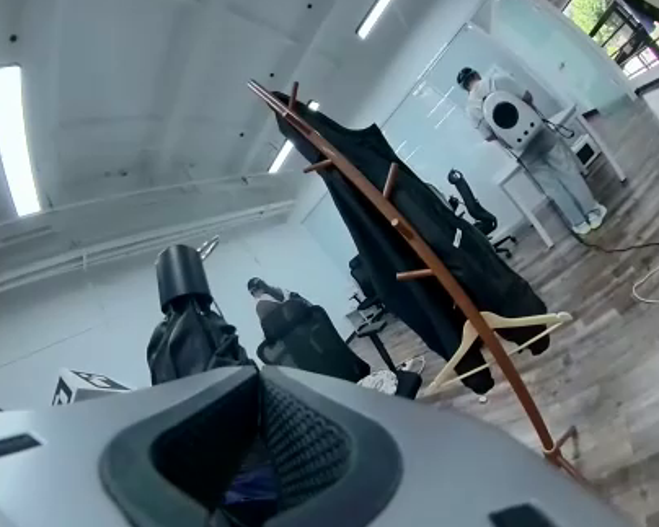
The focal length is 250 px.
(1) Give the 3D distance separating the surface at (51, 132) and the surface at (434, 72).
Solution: 16.7 feet
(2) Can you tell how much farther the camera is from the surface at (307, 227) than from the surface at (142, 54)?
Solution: 11.9 feet
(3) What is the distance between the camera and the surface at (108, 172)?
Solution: 7.4 feet
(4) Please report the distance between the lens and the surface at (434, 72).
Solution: 10.3 feet
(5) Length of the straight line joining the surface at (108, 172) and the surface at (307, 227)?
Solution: 12.4 feet
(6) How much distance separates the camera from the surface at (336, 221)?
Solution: 15.5 feet
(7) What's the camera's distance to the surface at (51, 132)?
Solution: 4.3 feet
